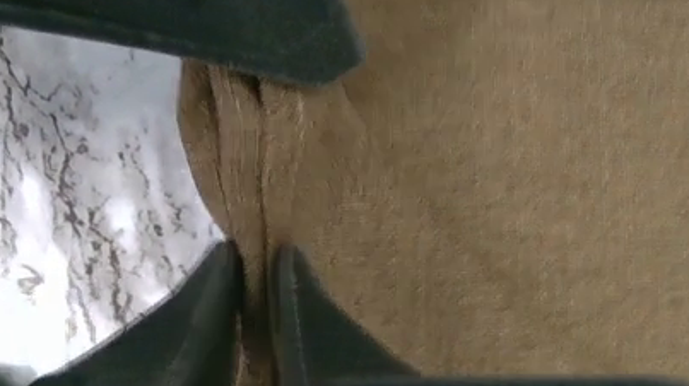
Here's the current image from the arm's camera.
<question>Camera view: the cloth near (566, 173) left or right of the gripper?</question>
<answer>right</answer>
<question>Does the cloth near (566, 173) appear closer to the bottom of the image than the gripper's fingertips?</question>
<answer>no</answer>
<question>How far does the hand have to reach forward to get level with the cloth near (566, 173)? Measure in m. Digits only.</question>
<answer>0.03</answer>
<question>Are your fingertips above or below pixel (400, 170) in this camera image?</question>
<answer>below</answer>
